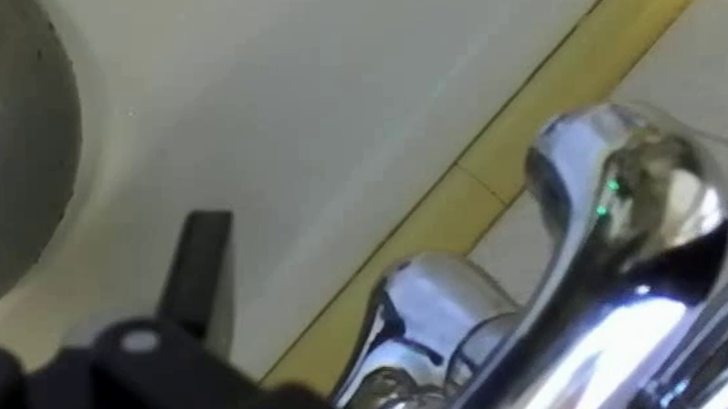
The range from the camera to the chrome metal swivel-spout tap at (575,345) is 154 mm.
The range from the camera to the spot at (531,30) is 398 mm.
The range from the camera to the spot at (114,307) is 484 mm.
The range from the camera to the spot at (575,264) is 154 mm.
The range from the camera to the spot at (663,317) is 154 mm.
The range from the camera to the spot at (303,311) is 386 mm.
